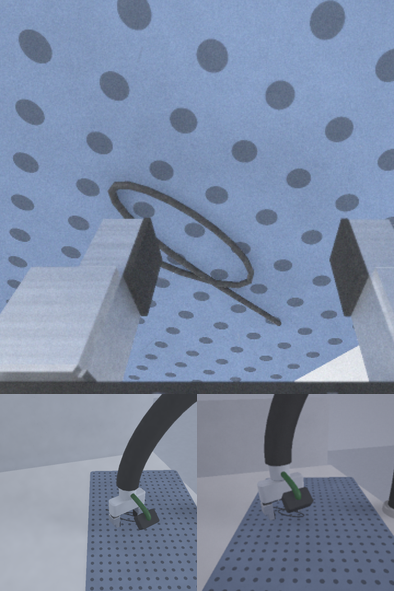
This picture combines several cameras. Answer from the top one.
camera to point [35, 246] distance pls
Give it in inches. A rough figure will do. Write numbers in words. Seven inches
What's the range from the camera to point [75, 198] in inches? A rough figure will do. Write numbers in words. Six inches
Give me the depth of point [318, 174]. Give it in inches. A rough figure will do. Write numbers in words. Four inches
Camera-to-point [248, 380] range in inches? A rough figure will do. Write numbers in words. Ten inches
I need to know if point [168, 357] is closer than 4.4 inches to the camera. No
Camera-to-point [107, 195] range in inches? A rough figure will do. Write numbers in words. Five inches
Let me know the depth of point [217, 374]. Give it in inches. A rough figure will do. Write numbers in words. Ten inches
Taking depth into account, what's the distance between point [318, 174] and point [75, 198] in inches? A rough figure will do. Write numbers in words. Four inches
